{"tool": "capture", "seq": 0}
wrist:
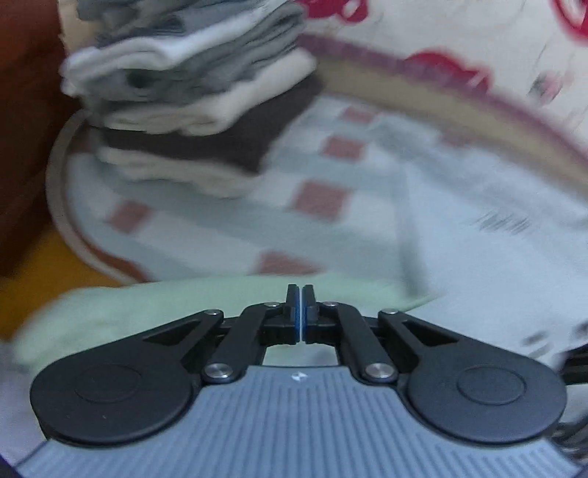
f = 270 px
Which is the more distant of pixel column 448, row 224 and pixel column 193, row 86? pixel column 448, row 224
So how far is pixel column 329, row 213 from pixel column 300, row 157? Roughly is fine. 5 inches
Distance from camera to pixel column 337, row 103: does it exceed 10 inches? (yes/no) yes
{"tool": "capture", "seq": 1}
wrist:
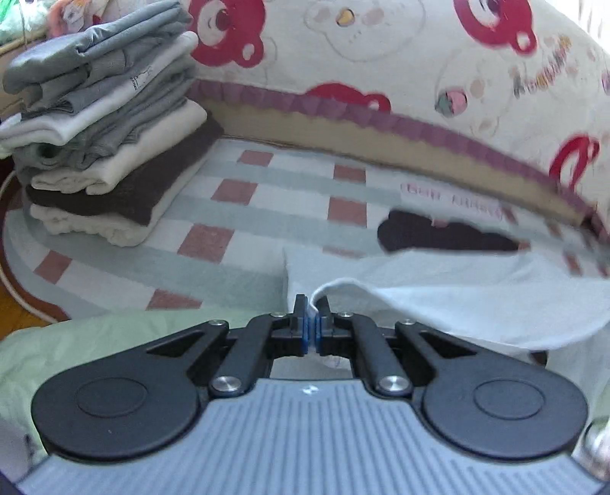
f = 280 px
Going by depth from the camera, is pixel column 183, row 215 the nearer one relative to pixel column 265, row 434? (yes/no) no
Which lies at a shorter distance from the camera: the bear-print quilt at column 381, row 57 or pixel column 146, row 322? pixel column 146, row 322
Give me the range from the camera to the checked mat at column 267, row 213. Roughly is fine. 19 inches
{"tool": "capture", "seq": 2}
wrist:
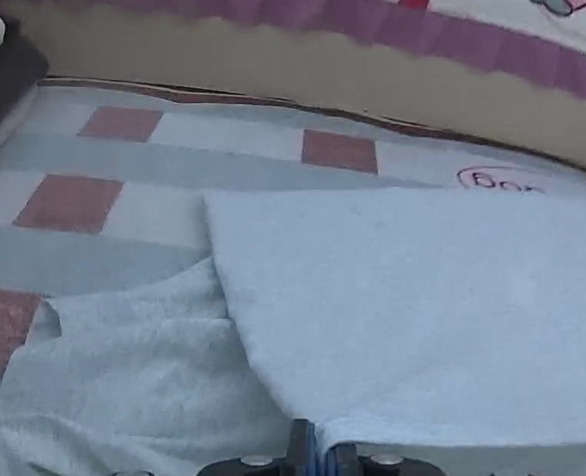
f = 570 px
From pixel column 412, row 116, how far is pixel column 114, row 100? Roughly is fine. 13 inches
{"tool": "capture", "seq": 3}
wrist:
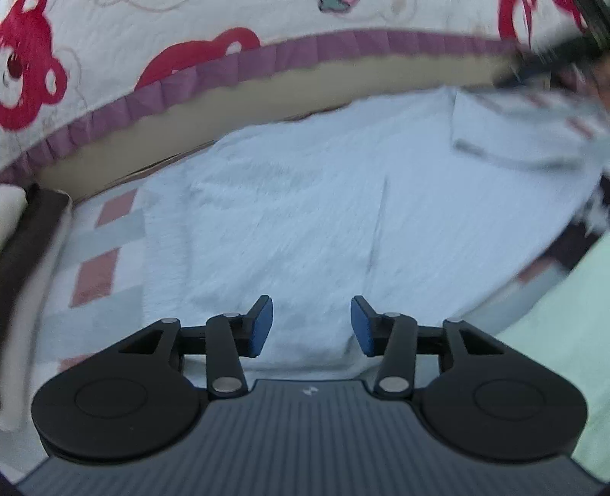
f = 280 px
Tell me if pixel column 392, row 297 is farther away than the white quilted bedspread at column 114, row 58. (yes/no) no
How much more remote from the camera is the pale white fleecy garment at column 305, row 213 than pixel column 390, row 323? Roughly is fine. 7 inches
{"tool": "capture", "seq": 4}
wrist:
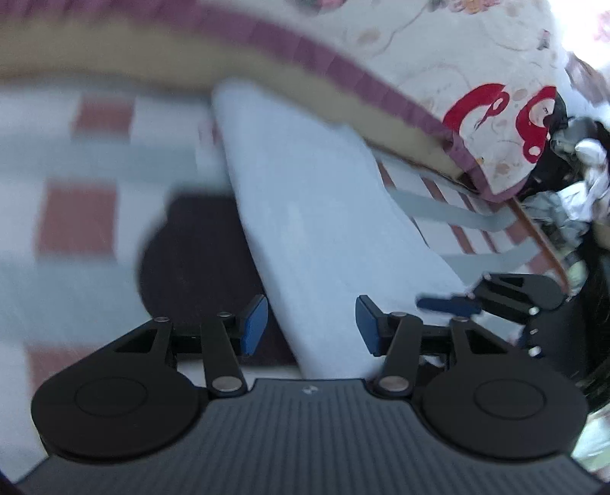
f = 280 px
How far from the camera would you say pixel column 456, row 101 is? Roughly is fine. 19 inches
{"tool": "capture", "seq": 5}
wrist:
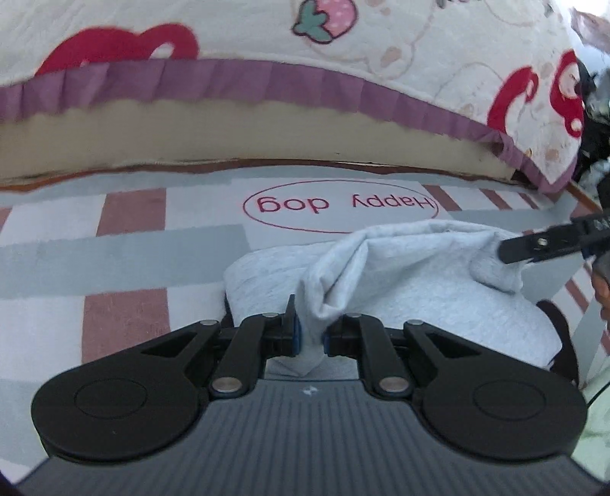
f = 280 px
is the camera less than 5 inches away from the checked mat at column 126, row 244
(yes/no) no
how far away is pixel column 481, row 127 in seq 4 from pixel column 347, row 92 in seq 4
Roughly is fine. 15 inches
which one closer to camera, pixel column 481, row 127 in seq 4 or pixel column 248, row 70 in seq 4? pixel column 248, row 70 in seq 4
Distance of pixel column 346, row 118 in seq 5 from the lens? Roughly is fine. 15 inches
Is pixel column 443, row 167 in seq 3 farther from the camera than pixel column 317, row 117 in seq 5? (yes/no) no
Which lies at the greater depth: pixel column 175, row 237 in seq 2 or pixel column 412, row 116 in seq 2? pixel column 412, row 116 in seq 2
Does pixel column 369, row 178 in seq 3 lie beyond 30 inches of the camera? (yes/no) no
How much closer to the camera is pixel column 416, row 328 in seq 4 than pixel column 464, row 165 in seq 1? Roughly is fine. 21 inches
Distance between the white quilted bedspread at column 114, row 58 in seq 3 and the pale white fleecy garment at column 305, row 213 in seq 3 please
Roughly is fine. 15 inches
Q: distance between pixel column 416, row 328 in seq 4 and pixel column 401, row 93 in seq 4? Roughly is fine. 19 inches
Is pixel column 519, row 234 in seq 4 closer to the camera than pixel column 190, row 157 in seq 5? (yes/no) no
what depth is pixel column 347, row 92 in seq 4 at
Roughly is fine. 16 inches
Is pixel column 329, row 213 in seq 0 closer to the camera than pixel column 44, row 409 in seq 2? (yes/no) no
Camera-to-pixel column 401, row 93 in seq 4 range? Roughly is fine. 17 inches
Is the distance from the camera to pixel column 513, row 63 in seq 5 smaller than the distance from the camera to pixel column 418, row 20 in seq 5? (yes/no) no
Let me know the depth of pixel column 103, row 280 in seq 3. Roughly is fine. 10 inches
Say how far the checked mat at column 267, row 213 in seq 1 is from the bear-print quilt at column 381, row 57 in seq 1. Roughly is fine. 16 inches
